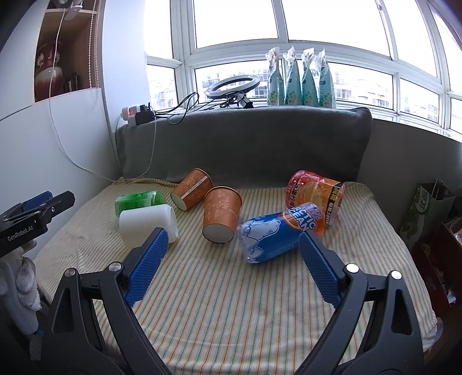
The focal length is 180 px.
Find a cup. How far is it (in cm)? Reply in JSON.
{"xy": [223, 202], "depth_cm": 30.0}
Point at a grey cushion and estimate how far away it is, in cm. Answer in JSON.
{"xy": [257, 147], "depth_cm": 46.1}
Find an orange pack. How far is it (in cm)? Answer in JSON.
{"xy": [307, 186], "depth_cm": 28.7}
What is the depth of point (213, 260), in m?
0.258
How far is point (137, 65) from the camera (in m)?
0.633
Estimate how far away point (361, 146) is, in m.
0.379
